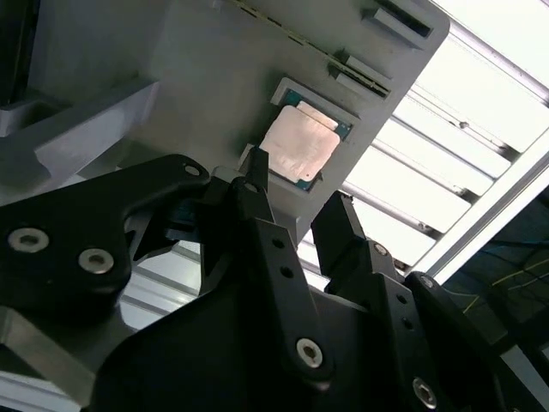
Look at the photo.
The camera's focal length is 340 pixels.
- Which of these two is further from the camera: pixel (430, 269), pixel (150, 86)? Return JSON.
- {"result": "pixel (430, 269)"}
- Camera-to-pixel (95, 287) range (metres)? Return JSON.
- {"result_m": 0.061}
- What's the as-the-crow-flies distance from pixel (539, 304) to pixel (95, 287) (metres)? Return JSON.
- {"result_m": 1.816}
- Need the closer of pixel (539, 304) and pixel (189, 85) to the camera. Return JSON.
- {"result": "pixel (189, 85)"}
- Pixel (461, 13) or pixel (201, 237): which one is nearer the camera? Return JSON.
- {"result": "pixel (201, 237)"}
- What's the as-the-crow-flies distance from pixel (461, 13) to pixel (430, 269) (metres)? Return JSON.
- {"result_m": 0.198}
